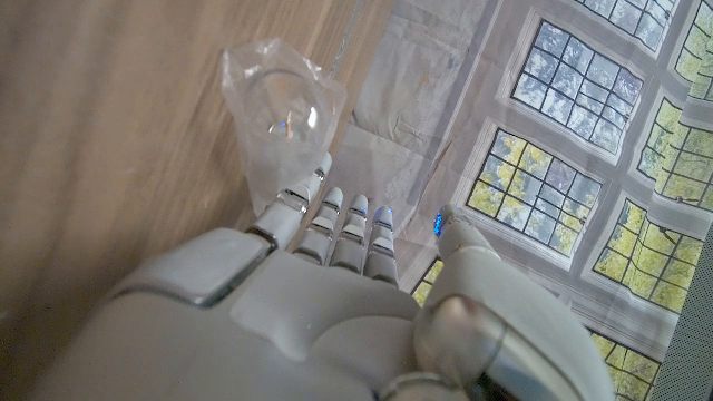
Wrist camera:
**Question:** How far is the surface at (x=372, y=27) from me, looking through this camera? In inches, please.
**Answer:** 15.1 inches.

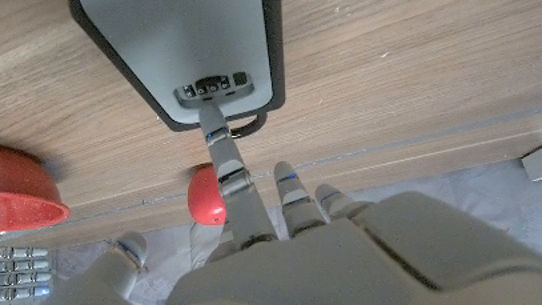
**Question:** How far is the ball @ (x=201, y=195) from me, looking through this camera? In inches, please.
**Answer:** 14.8 inches.

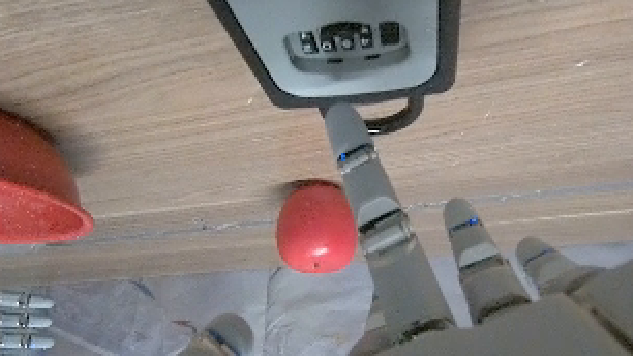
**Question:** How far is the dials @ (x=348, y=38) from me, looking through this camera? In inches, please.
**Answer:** 6.9 inches.

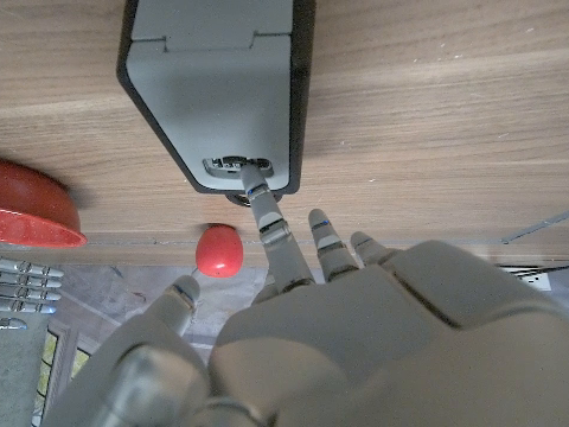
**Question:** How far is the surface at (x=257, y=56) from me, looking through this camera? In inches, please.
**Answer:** 3.7 inches.

